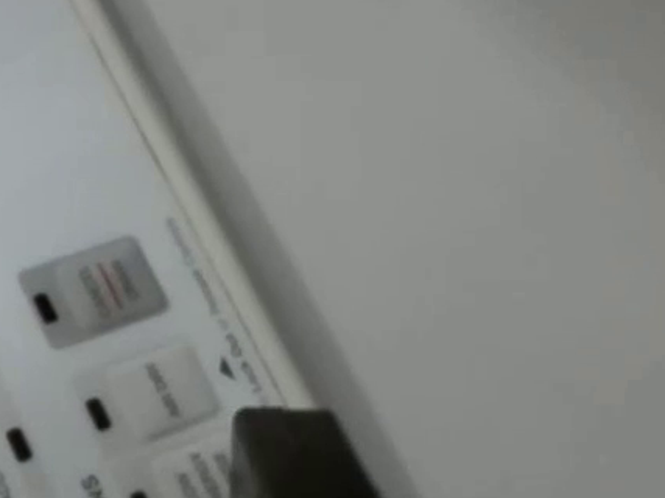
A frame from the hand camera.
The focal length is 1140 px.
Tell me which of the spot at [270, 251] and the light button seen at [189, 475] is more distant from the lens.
spot at [270, 251]
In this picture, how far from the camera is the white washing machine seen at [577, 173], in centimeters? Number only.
30.8
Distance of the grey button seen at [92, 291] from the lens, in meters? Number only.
0.205
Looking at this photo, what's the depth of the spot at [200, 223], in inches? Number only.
8.7
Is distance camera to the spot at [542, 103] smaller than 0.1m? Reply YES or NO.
NO.
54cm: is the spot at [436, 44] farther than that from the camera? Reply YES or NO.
NO.
